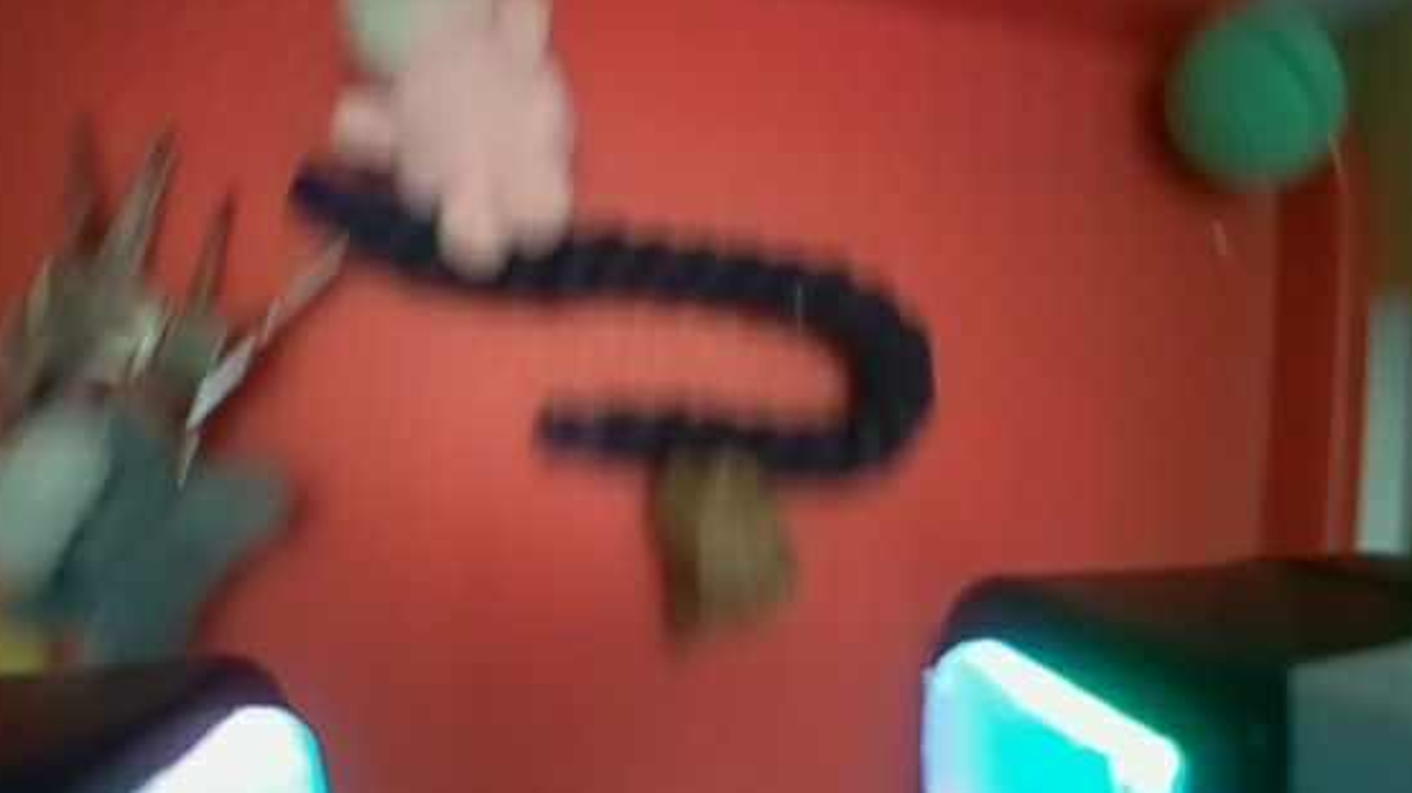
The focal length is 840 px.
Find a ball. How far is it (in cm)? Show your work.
Position in the image: (1260, 90)
Opposite edges: (1233, 183), (1283, 8)
Apparent size = √((1283 − 1233)² + (183 − 8)²) = 182 px
Real size ≈ 4.1 cm
Depth = focal length × real size / apparent size = 840 × 4.1 / 182 = 18.9 cm
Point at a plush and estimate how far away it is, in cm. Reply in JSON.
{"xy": [103, 511], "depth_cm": 15.7}
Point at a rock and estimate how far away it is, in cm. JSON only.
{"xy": [722, 539], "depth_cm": 16.6}
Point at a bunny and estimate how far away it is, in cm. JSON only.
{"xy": [452, 44], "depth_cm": 16.9}
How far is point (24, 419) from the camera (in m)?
0.17
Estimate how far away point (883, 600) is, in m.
0.20
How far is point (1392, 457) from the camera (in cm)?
22.5
